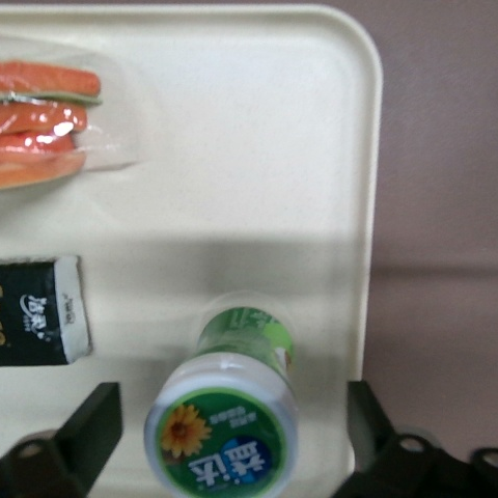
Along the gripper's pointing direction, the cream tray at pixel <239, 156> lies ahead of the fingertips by 6 cm.
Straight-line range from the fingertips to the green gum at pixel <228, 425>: 2 cm.
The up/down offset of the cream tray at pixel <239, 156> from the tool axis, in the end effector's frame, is 9 cm up.
